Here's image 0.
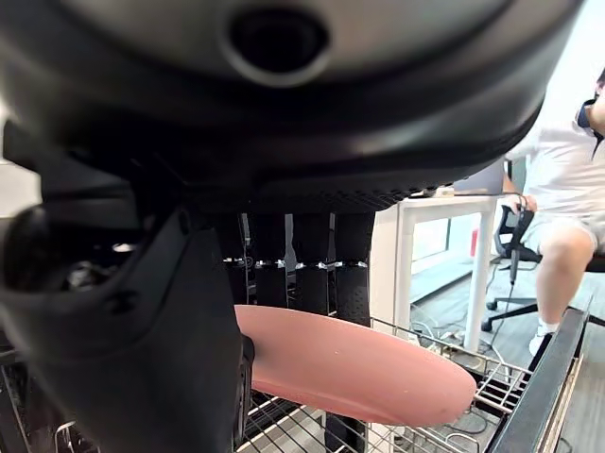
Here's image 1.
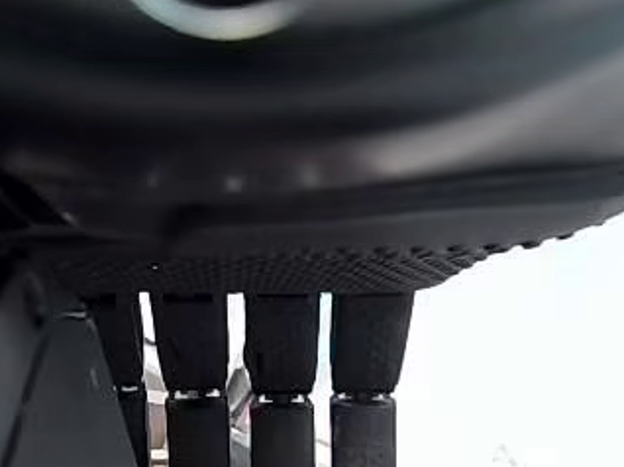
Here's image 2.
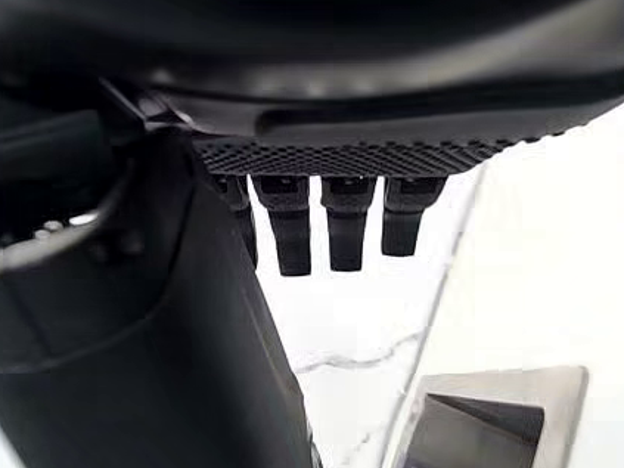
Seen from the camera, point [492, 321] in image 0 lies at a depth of 135.7 centimetres.
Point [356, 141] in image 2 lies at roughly 6.9 centimetres from the camera.
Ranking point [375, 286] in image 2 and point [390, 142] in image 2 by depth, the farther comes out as point [375, 286] in image 2.
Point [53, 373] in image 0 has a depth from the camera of 4.7 centimetres.
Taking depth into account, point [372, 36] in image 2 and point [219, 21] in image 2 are 1.7 centimetres apart.
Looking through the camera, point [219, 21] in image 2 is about 4.8 centimetres away.
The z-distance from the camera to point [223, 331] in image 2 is 6.2 centimetres.
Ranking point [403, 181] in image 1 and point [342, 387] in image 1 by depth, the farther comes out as point [342, 387] in image 1.
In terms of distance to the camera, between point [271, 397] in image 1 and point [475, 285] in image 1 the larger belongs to point [475, 285] in image 1.
